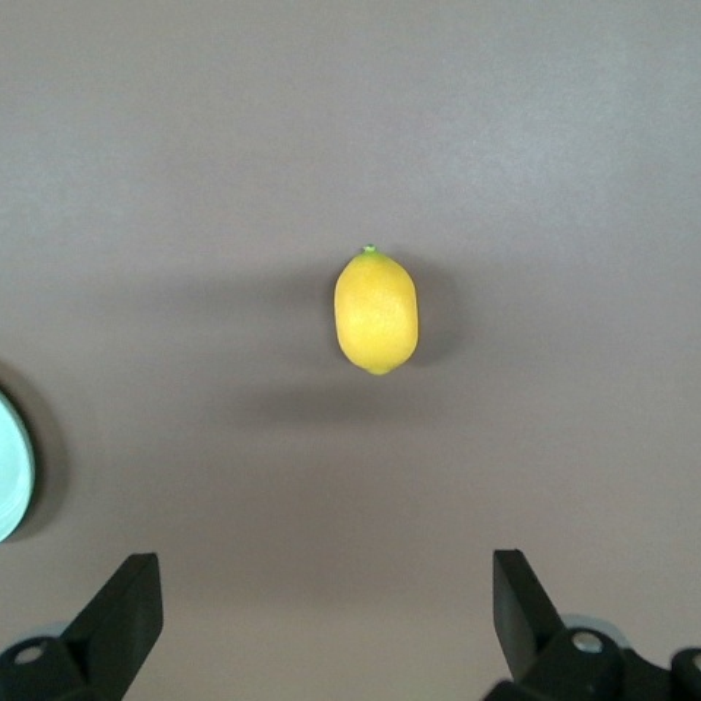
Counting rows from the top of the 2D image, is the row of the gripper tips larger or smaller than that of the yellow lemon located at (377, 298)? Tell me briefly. The row number is larger for the gripper tips.
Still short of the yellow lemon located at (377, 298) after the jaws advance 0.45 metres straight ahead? nope
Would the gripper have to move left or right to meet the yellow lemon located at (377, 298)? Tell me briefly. The yellow lemon located at (377, 298) is positioned to the gripper's right.
